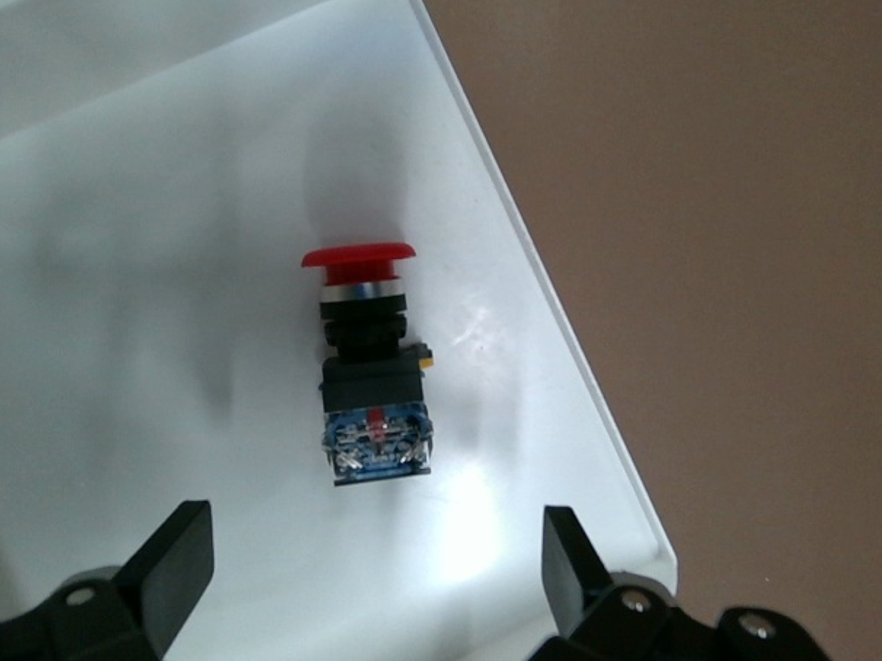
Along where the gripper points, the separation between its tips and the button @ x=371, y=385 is 3.5 cm.
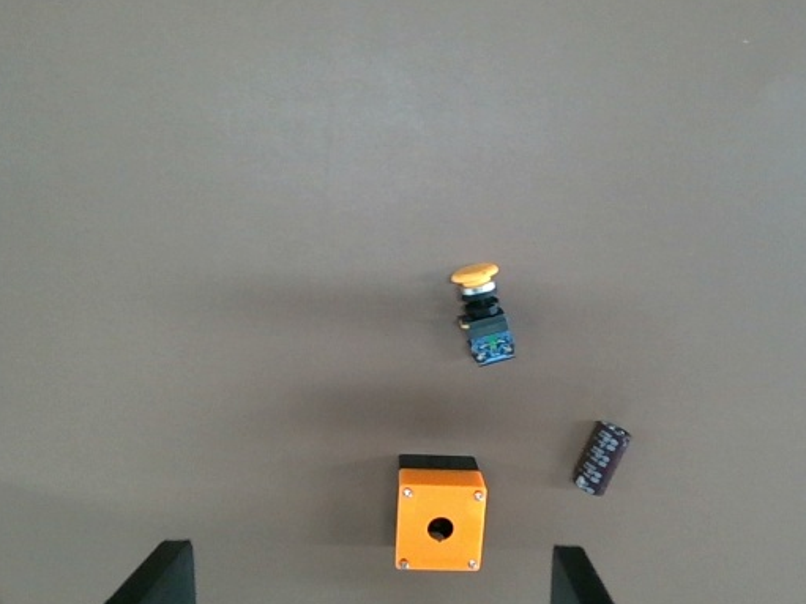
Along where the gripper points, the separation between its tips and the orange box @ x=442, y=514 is 32.5 cm.
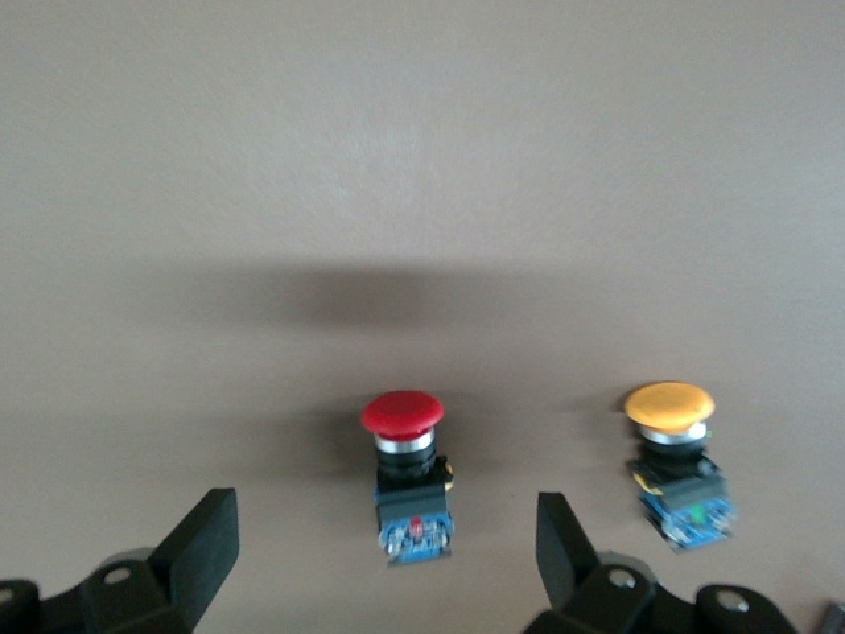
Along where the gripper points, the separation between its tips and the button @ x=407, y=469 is 7.3 cm.
